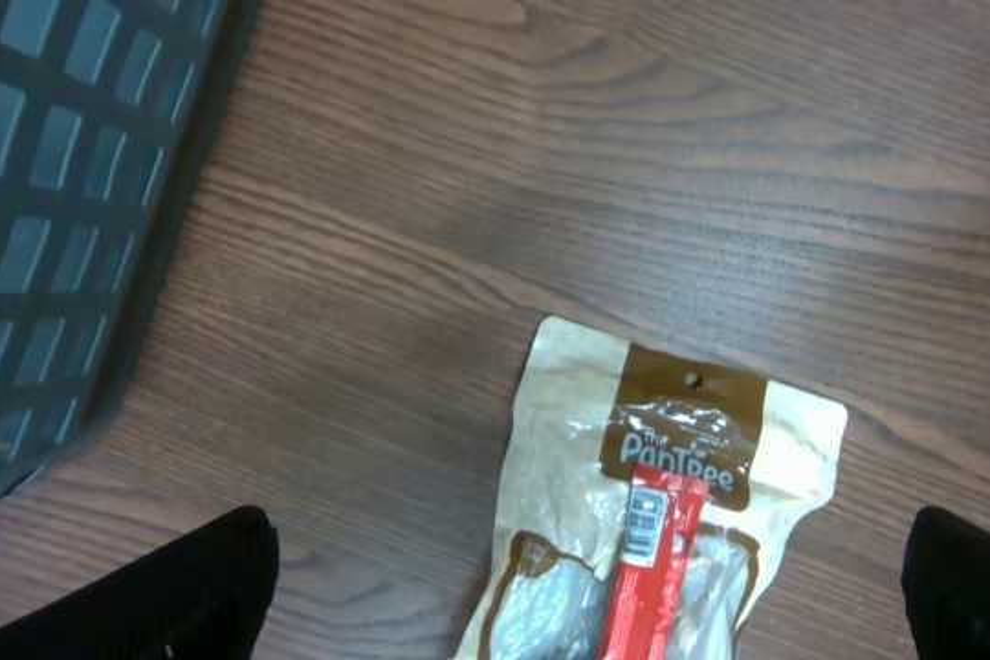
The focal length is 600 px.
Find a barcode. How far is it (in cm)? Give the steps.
Location: (649, 501)
Edge pixels: (639, 566), (650, 490)
Apparent size = √((650 - 639)² + (566 - 490)²) = 77 px
Real size ≈ 3.3 cm
Depth = focal length · real size / apparent size = 600 · 3.3 / 77 = 25.7 cm
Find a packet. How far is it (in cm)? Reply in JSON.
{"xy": [622, 406], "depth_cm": 27.0}
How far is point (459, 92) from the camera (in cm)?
28.4
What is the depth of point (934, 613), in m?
0.085
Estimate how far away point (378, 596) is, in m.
0.292
